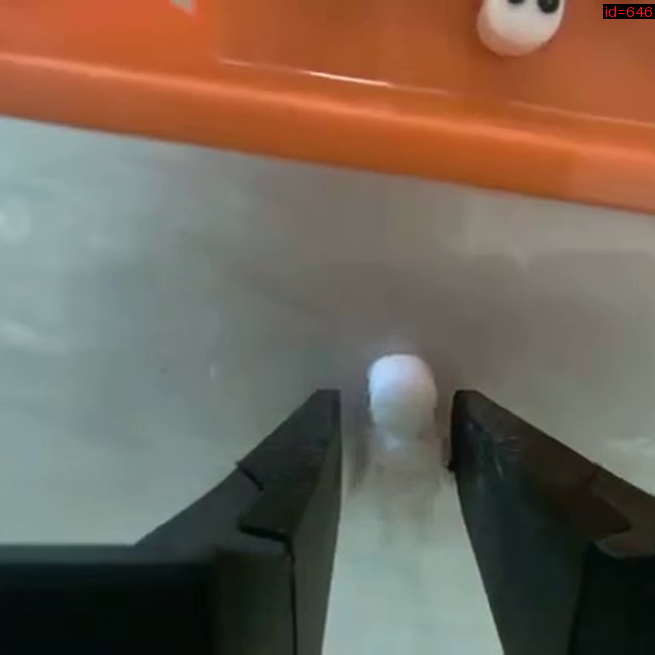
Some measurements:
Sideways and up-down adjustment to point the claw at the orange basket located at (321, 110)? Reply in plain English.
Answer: Aligning the claw with the orange basket located at (321, 110) in the gripper's own frame takes 1.3 cm to the left and 5.5 cm up.
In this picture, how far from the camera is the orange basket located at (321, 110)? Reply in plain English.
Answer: Relative to the camera, the orange basket located at (321, 110) sits at a depth of 4.5 cm.
